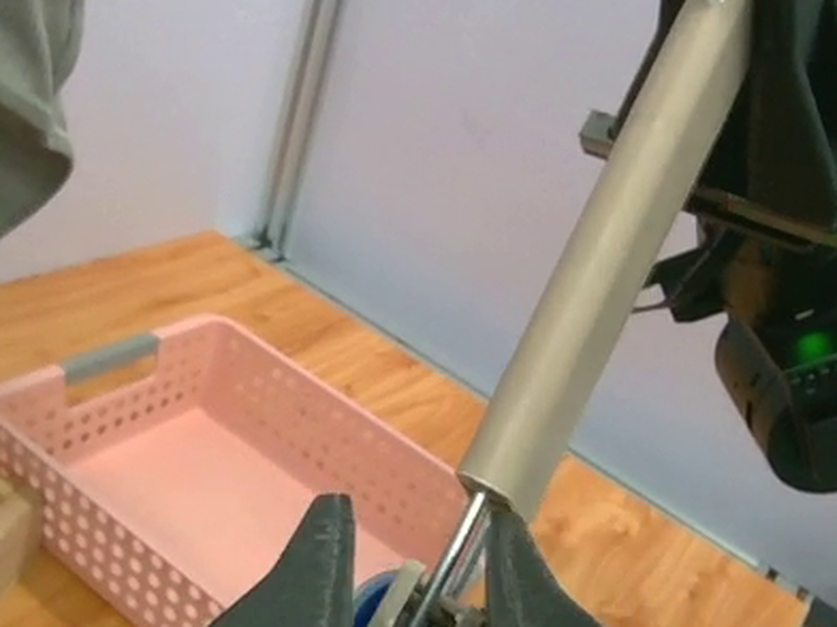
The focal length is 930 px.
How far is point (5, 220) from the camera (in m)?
0.331
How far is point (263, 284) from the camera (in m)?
0.936
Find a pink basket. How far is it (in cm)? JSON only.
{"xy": [174, 472], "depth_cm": 66.8}
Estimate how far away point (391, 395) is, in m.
0.845
